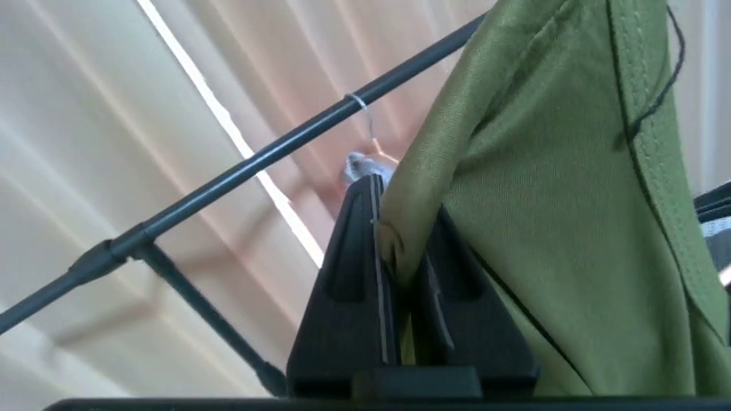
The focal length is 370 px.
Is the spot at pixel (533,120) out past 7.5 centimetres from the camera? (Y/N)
Y
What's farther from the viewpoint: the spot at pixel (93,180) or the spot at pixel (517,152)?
the spot at pixel (93,180)
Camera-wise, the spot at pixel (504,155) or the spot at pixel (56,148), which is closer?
the spot at pixel (504,155)
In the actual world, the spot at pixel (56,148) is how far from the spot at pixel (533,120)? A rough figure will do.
54 centimetres
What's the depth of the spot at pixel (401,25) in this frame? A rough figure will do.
57 centimetres
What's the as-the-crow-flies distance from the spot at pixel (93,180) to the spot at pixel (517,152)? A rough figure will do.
53 centimetres
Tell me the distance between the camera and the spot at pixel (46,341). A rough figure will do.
53 centimetres
